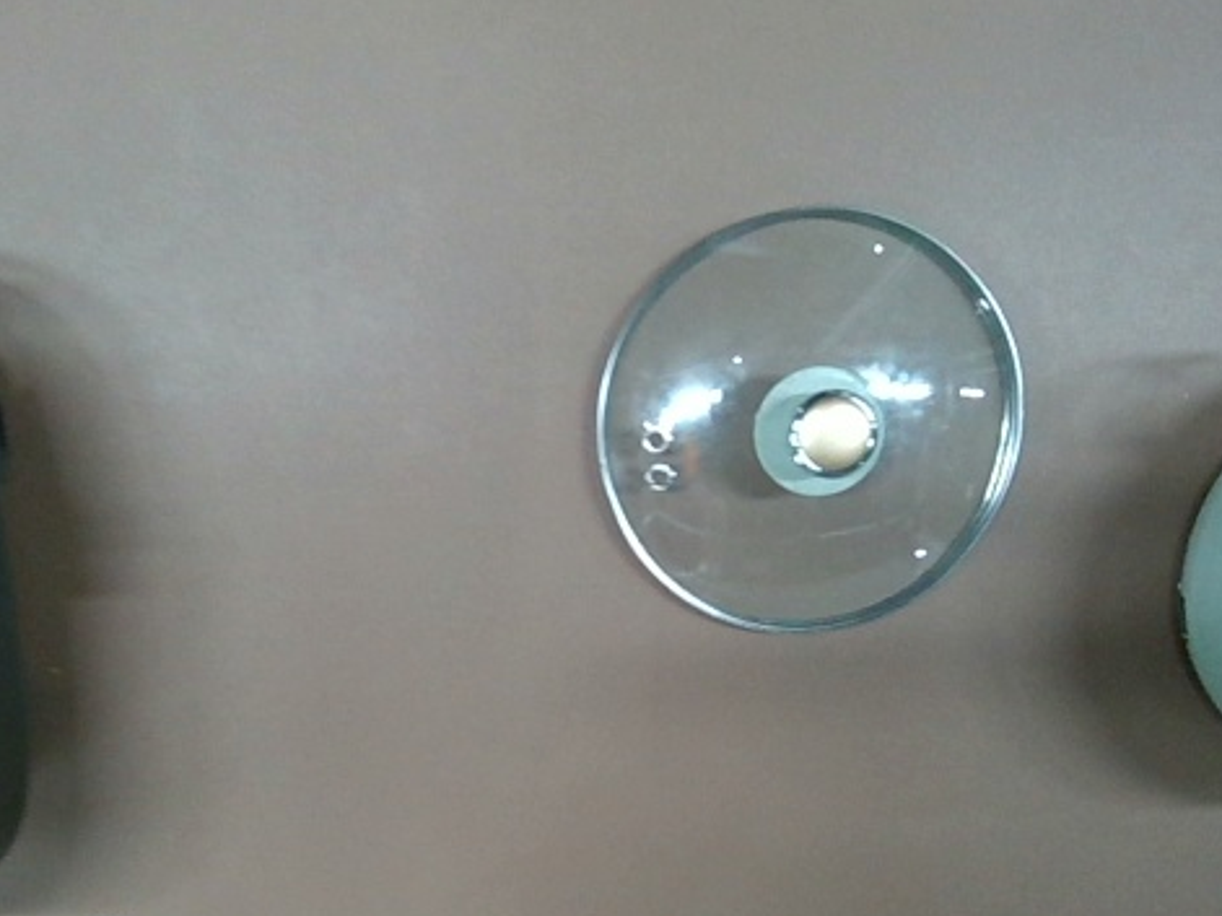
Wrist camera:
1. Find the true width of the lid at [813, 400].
I'd say 9.6 in.
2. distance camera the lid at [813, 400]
Estimated at 20.6 in.
